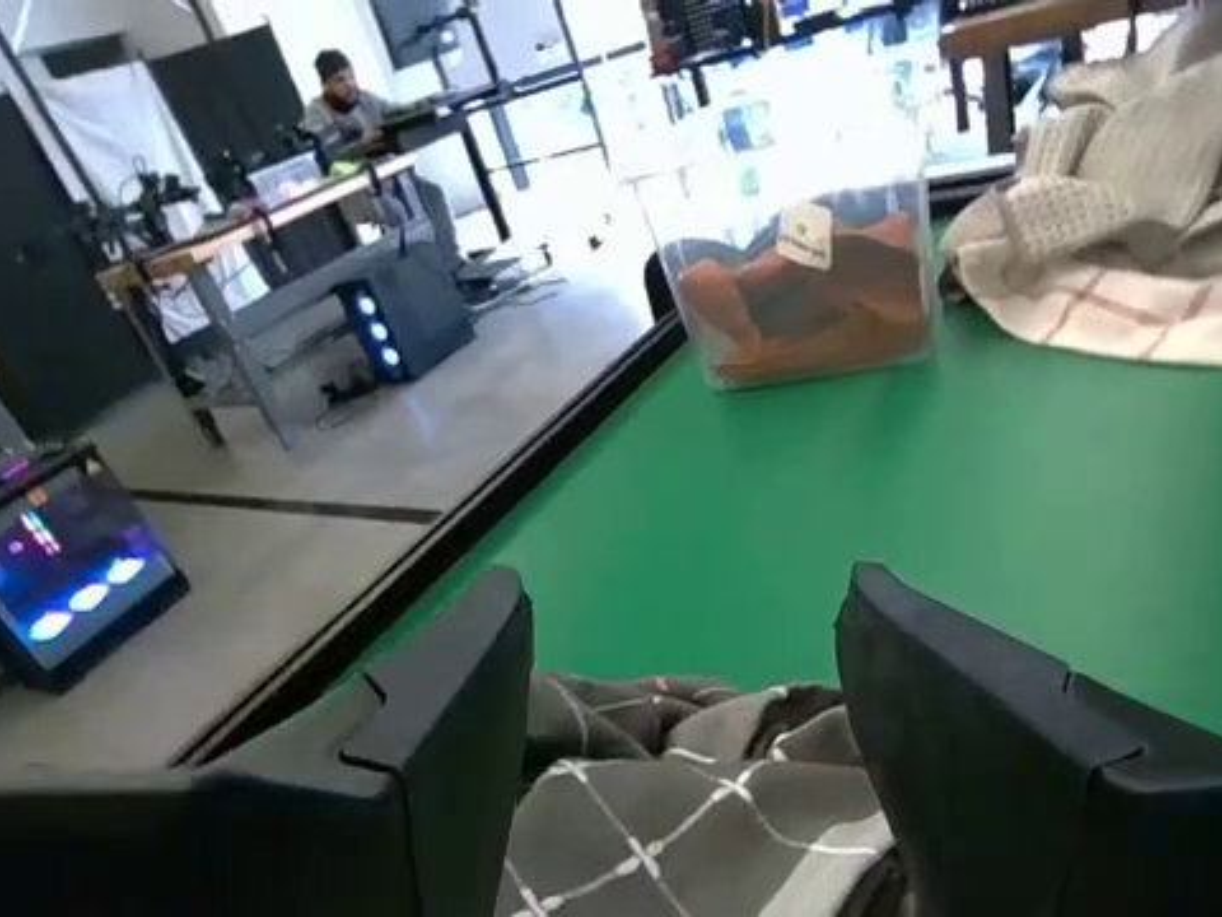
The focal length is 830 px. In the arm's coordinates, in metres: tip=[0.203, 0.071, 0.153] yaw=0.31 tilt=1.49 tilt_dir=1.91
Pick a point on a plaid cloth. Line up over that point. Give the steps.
Plaid cloth: at (673, 790)
Going straight down, the gripper lands: below the image
Error right in the image ≈ -0.025 m
Error up in the image ≈ 0.073 m
Image right, in the arm's axes = (cos(yaw), sin(yaw)) = (cos(0.31), sin(0.31)) = (0.952, 0.305)
Image up, in the arm's axes = (-sin(yaw), cos(yaw)) = (-0.305, 0.952)
Move = error right × image right + error up × image up = -0.025 × (0.952, 0.305) + 0.073 × (-0.305, 0.952) = (-0.046, 0.062) m
Goal = tip + move = (0.203, 0.071) + (-0.046, 0.062) = (0.157, 0.133) m
Length of the move = √((-0.046)² + 0.062²) = 0.077 m
Lined up to begin with (within 0.02 m)? 0.077 ≥ 0.02, so no
